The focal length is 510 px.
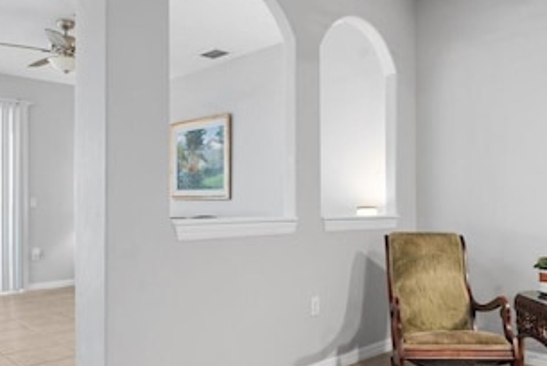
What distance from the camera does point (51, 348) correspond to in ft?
12.8

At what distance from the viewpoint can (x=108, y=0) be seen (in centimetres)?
237

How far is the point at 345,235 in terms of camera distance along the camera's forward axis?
3.46 metres

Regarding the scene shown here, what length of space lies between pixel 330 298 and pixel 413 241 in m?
0.66

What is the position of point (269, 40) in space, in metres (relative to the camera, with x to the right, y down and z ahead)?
(-0.02, -1.48, 5.48)

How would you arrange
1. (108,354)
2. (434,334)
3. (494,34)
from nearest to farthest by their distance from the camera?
(108,354) < (434,334) < (494,34)

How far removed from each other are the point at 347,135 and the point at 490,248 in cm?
172

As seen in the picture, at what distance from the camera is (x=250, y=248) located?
2894 mm

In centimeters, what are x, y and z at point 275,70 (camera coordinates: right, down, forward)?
(4, -119, 559)

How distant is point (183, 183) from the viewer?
6.85 m

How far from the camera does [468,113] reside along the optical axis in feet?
12.4

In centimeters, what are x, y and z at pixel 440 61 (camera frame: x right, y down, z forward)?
(131, -94, 398)

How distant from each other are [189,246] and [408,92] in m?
2.31

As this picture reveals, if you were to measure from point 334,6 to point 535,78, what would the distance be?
145cm

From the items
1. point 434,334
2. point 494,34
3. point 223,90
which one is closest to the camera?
point 434,334

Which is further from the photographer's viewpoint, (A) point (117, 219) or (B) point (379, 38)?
(B) point (379, 38)

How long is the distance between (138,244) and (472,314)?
81.6 inches

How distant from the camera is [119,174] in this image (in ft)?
7.75

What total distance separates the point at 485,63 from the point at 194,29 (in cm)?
278

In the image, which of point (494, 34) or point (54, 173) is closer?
point (494, 34)

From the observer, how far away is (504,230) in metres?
3.55

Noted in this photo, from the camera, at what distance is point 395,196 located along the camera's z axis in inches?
153

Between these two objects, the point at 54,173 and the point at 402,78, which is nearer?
the point at 402,78
